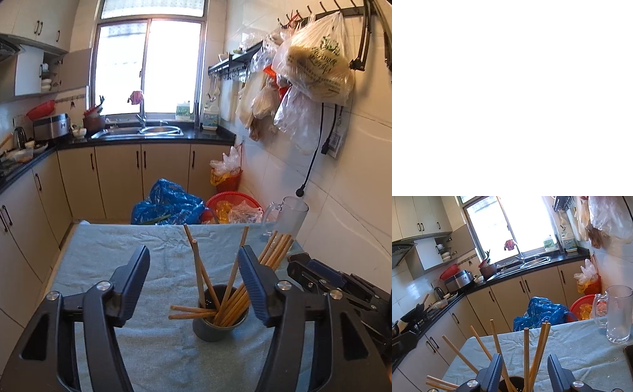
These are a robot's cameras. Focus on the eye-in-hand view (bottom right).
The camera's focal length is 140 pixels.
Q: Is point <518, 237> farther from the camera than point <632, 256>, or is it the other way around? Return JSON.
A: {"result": "point <518, 237>"}
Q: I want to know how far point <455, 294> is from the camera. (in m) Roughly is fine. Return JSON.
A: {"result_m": 1.6}
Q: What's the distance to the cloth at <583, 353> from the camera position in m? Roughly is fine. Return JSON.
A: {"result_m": 0.3}
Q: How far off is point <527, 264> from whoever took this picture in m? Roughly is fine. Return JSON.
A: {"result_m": 1.5}
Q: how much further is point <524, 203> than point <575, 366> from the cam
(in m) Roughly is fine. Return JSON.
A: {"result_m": 1.4}
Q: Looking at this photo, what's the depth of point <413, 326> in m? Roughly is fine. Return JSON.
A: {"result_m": 1.0}
